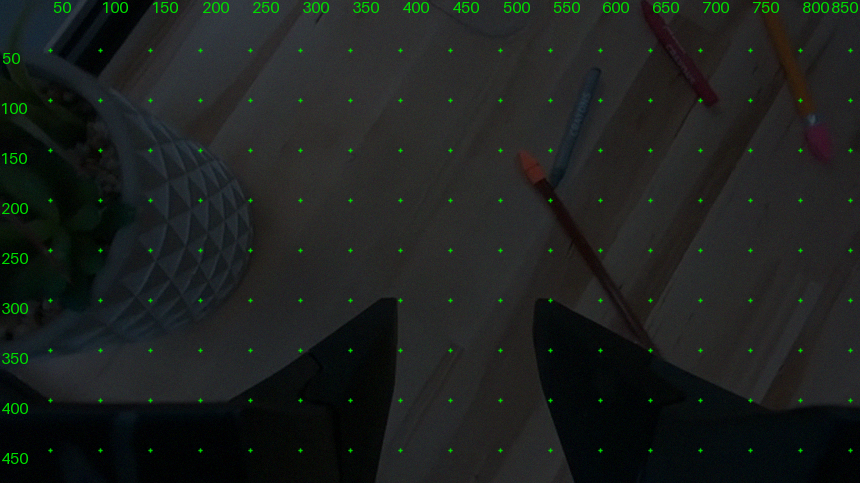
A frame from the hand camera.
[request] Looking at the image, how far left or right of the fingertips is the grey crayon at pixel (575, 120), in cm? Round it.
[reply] Close to 9 centimetres to the right.
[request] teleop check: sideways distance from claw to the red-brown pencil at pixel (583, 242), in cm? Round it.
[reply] It's 9 centimetres to the right.
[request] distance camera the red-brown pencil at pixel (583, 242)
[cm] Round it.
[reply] It's roughly 29 centimetres from the lens.
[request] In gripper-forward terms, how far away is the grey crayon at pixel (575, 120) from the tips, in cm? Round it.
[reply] Roughly 21 centimetres ahead of the tips.
